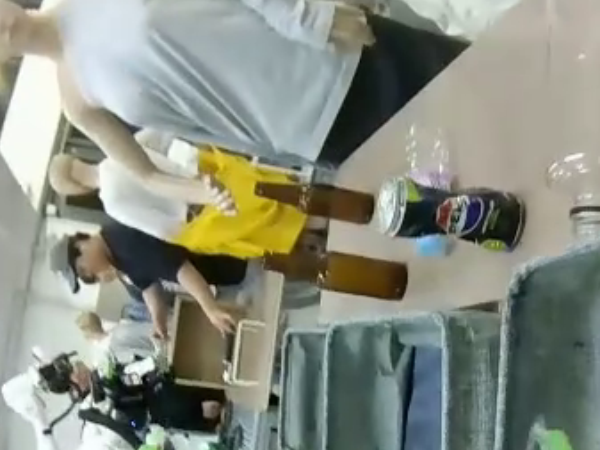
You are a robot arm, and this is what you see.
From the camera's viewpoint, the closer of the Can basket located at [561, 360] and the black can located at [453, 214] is the Can basket.
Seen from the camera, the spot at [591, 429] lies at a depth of 0.408 m.
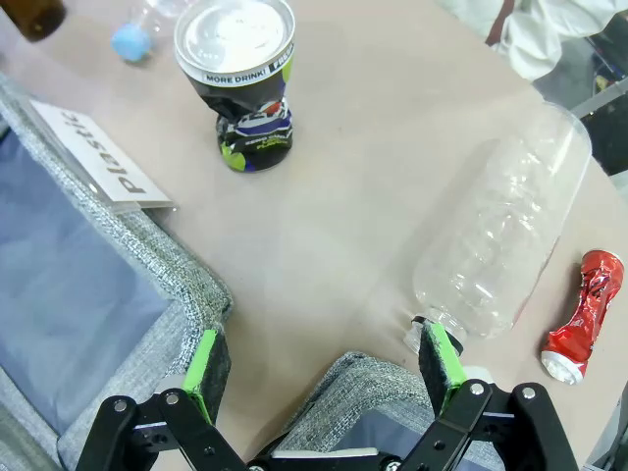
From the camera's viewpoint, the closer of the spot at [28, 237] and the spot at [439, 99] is the spot at [28, 237].
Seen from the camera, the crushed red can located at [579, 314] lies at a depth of 0.256 m.
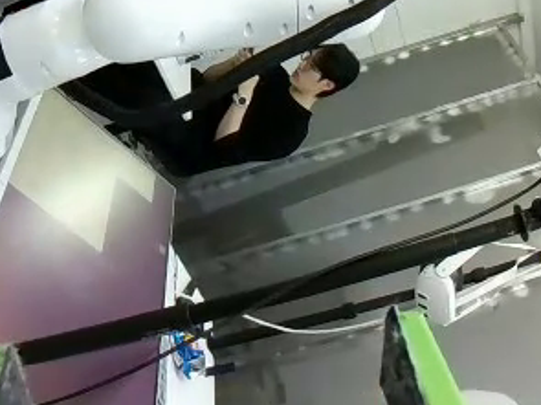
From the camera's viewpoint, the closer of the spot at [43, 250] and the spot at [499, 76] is the spot at [43, 250].
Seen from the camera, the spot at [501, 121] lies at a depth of 3.559 m.
